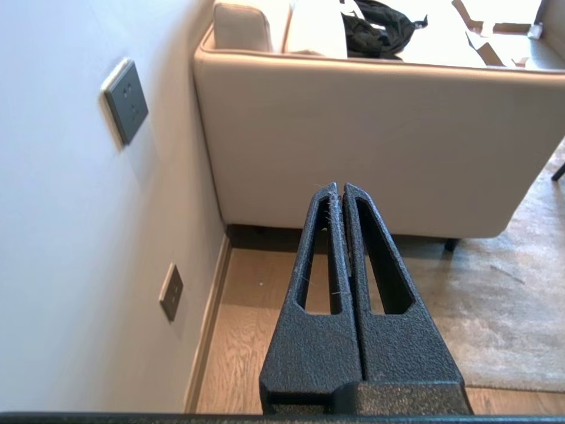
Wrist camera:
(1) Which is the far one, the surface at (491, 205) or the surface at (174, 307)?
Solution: The surface at (491, 205).
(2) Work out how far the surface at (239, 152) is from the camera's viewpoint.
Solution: 963 millimeters.
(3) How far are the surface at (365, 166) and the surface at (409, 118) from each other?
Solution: 168 millimeters.
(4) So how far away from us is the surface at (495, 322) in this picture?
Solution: 1099 millimeters.
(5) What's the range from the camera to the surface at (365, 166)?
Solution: 961 millimeters.
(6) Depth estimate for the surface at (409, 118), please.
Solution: 846 millimeters.
